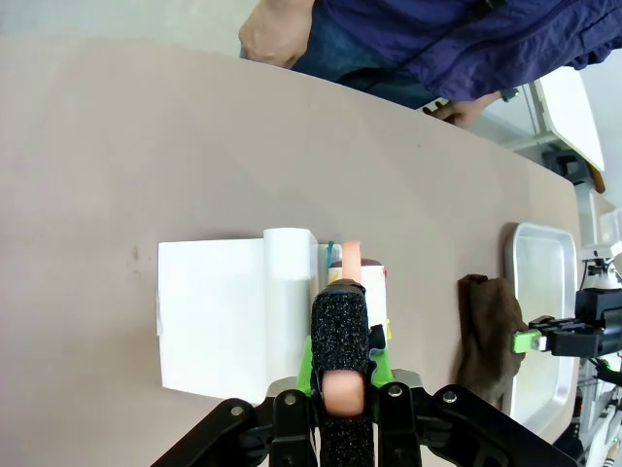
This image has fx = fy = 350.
Relative to the camera, is the spot at pixel (233, 425) farther off than the spot at pixel (447, 371)? True or false?

False

how far away is the spot at pixel (566, 404) from the camera in this shot

590 millimetres

Looking at this photo, what's the depth of the spot at pixel (490, 146)?

464 millimetres

